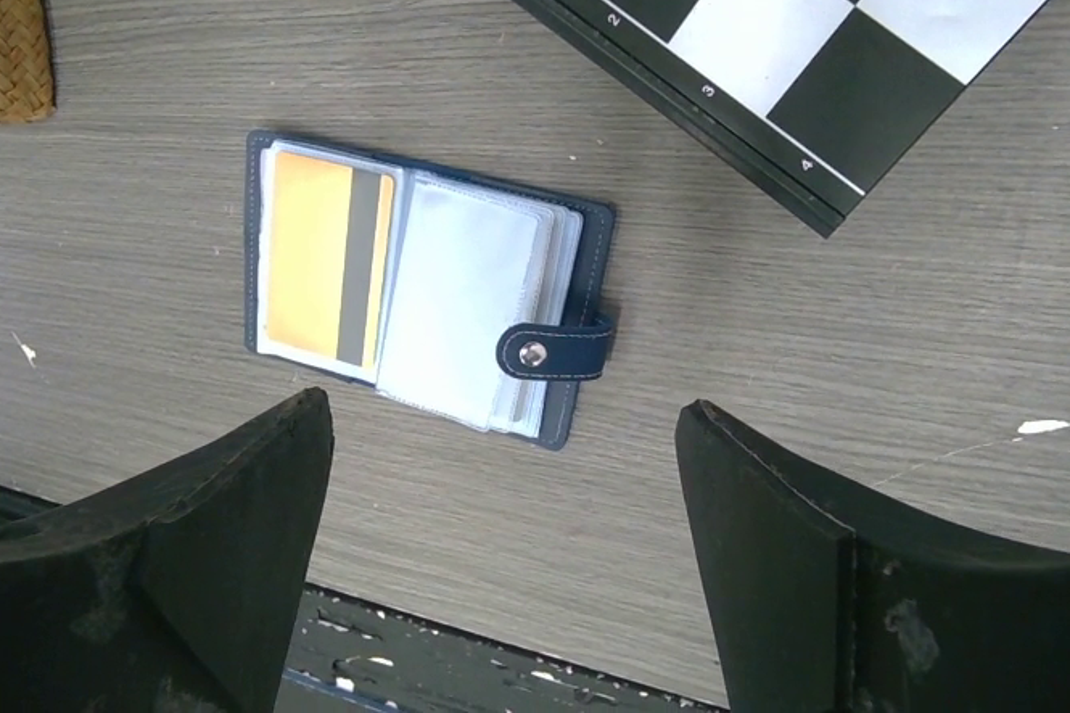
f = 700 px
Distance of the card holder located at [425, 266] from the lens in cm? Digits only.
28
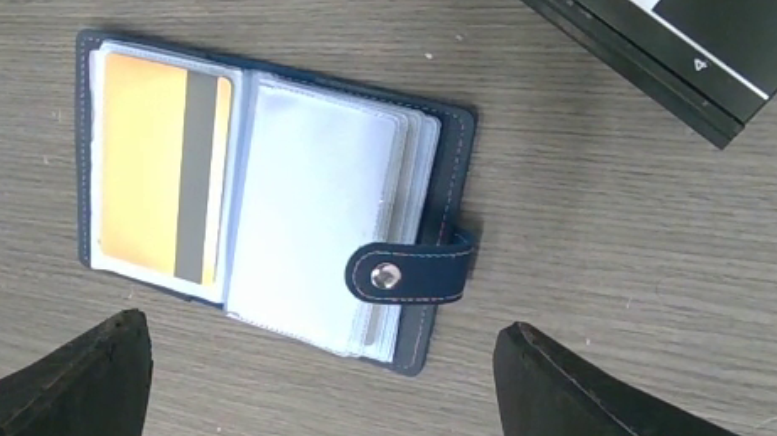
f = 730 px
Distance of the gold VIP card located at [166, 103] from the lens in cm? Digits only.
28
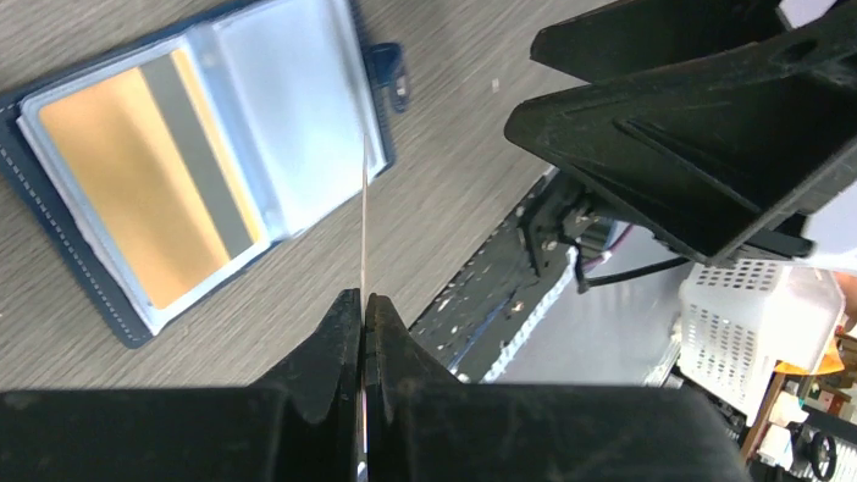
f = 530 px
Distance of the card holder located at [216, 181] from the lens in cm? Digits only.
21
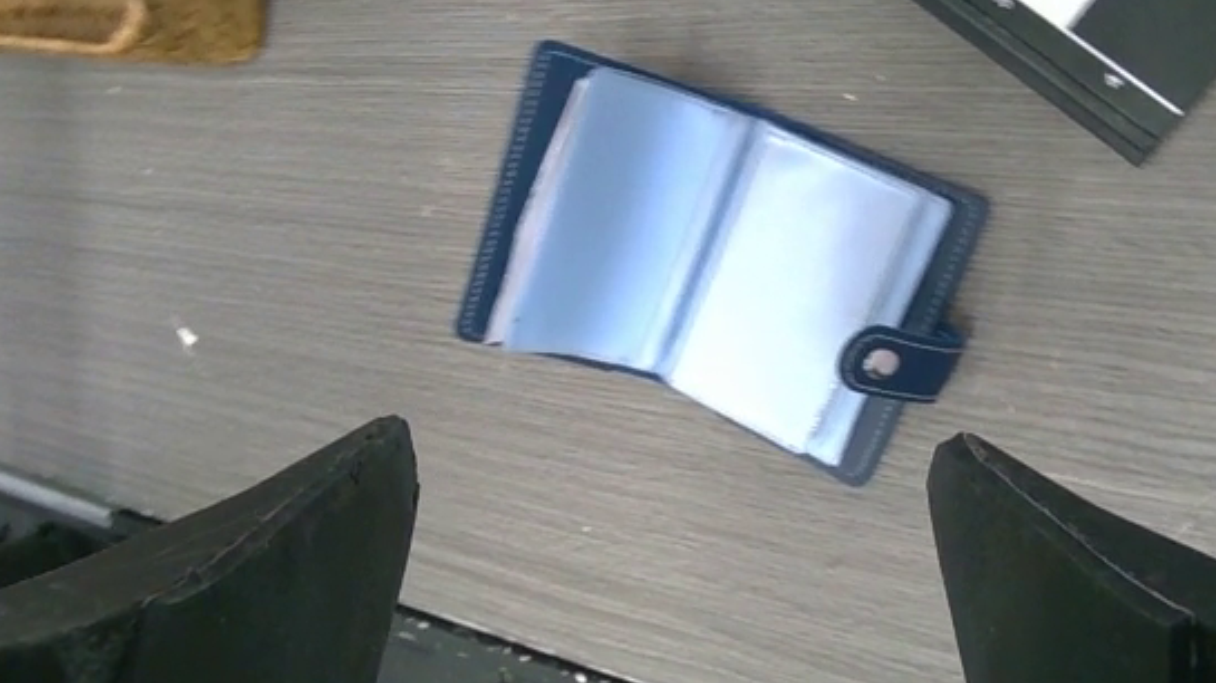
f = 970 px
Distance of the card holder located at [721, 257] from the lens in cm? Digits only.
33
